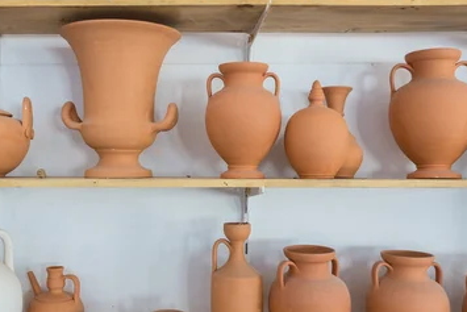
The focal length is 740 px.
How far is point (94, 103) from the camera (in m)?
1.423
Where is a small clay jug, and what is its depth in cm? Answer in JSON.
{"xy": [236, 303], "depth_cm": 142.1}
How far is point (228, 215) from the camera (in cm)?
159.0
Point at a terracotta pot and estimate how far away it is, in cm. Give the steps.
Pixel: (119, 91)
Edge pixels: (119, 20), (119, 177)
Apparent size = 177 - 20 = 157 px
Real size ≈ 30.0 cm
Distance from the camera = focal length * real size / apparent size = 740 * 30.0 / 157 = 141.4 cm
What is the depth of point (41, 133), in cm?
160.4
